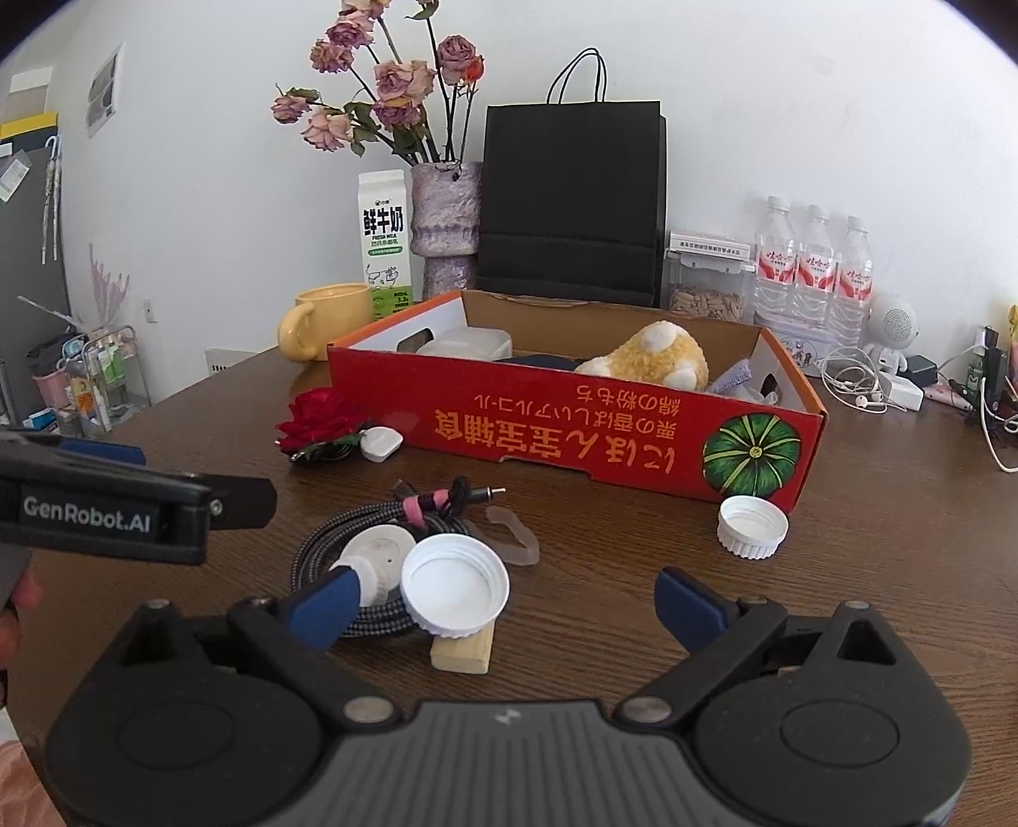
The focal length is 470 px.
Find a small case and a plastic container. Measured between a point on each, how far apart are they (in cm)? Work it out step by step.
Small case: at (382, 443), depth ≈ 31.1 cm
Plastic container: at (465, 344), depth ≈ 39.8 cm
Offset in the image plane ≈ 10.0 cm
Depth offset = 39.8 − 31.1 = 8.7 cm
Distance = √(offset in the image plane² + depth offset²) = √(10.0² + 8.7²) = 13.3 cm
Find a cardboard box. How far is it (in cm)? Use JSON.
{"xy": [573, 433], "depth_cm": 27.8}
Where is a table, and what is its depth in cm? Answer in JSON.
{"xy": [637, 573], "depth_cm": 22.1}
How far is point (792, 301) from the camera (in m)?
0.542
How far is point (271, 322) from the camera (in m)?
1.007
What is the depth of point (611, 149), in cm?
49.7
